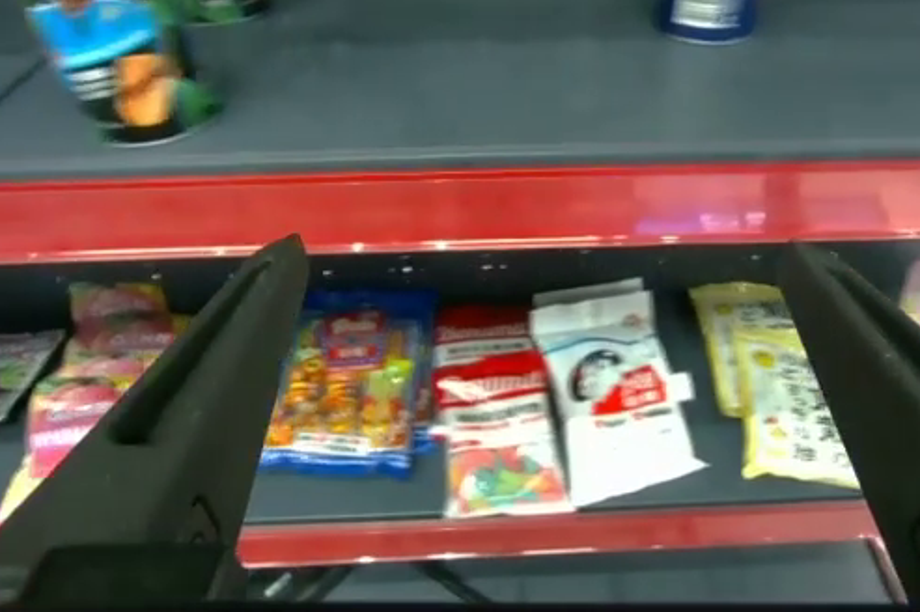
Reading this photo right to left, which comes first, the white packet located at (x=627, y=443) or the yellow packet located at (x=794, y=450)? the yellow packet
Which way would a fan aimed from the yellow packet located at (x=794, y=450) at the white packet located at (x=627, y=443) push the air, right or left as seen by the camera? left
